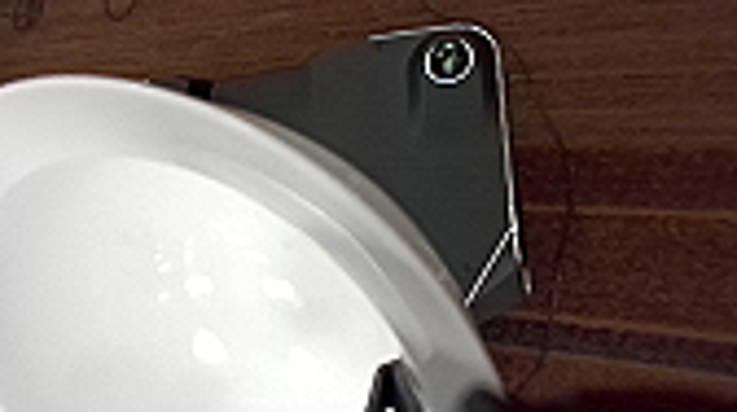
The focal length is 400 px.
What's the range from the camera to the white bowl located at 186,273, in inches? 6.2 in
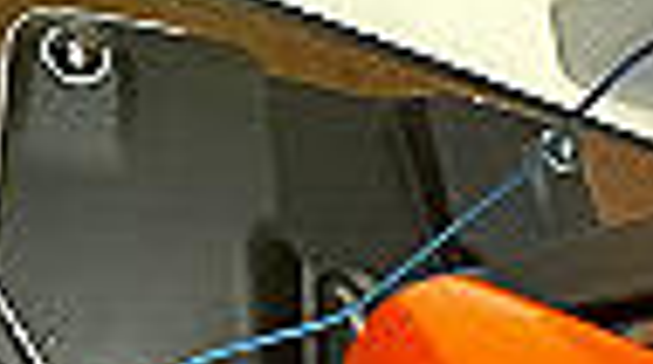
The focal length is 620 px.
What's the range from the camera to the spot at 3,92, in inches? 18.0 in
